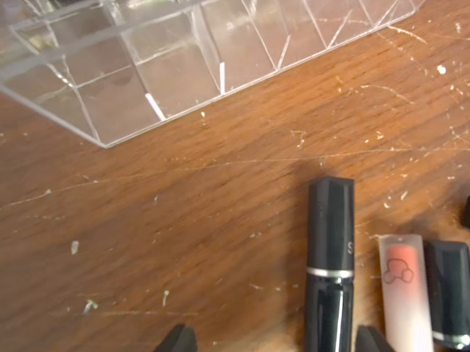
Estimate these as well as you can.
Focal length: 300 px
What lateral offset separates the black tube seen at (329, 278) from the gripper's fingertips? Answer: right 2.3 cm
